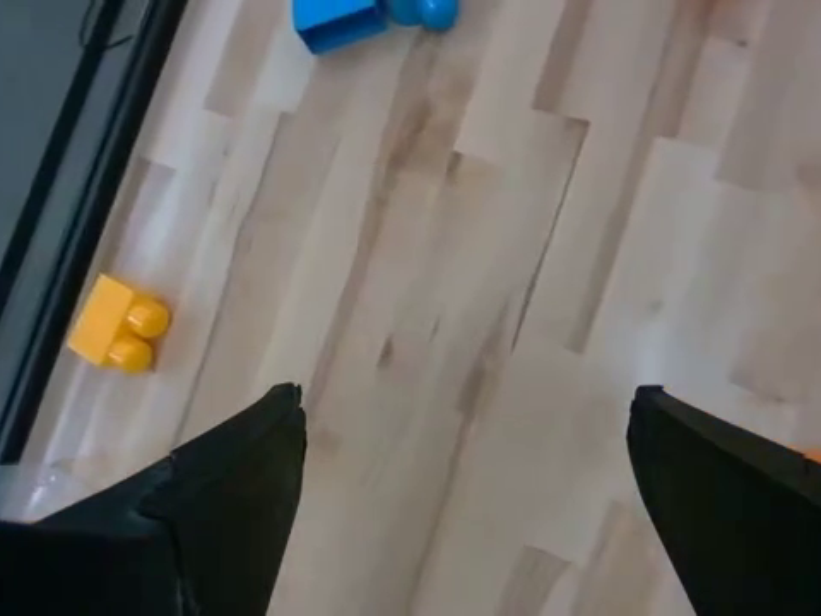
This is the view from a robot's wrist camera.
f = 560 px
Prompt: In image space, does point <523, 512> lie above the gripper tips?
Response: no

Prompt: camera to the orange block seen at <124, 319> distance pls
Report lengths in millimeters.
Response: 419 mm

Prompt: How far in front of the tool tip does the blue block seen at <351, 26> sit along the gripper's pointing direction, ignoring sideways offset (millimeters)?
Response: 367 mm

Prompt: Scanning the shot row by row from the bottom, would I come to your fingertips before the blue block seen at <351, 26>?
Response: yes

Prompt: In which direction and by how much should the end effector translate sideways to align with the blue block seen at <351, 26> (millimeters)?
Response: left 62 mm

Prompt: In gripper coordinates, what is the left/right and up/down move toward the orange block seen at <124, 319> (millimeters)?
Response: left 235 mm, down 92 mm

